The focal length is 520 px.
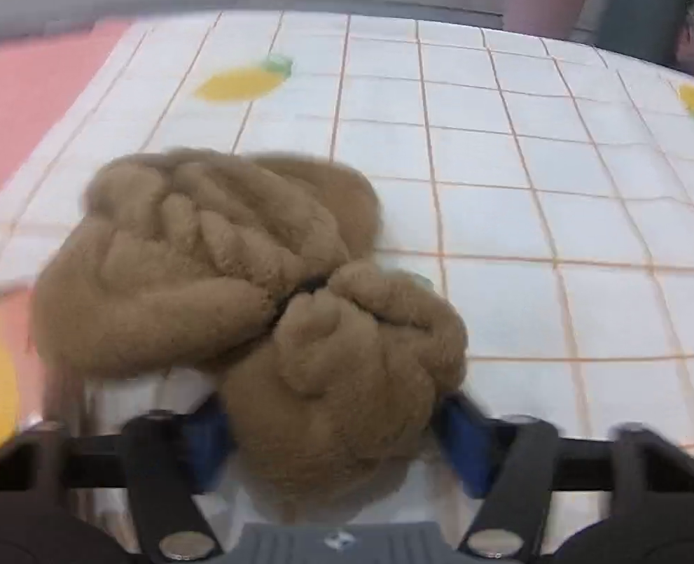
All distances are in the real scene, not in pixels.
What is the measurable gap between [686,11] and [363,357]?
1.52m

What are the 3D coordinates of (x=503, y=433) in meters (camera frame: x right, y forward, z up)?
(0.031, 0.099, -0.030)

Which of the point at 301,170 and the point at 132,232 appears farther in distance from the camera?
the point at 301,170

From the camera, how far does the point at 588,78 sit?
0.32 m

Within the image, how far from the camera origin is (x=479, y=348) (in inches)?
7.28

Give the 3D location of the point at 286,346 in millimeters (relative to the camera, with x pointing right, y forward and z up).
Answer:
(-13, 109, -14)

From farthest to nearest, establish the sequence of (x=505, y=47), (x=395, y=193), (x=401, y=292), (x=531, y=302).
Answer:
(x=505, y=47), (x=395, y=193), (x=531, y=302), (x=401, y=292)

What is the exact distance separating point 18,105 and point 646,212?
378 millimetres

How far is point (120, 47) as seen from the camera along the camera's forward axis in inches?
12.74

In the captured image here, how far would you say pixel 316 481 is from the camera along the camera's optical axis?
0.11 metres

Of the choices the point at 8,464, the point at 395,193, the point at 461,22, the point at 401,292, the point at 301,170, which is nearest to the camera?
the point at 8,464

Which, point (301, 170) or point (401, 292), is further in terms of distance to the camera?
point (301, 170)

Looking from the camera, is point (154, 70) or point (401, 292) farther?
point (154, 70)

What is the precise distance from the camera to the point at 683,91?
1.066 ft

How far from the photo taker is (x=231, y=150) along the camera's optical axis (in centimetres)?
25.0

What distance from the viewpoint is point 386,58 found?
31.4cm

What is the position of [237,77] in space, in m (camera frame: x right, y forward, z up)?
(-0.066, 0.296, 0.123)

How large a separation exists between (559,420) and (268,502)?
0.332 feet

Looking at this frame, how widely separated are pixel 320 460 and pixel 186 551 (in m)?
0.05

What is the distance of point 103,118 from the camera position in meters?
0.27

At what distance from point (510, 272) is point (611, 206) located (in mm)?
78

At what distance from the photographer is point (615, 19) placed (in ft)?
3.86

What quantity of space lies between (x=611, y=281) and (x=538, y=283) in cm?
3.5
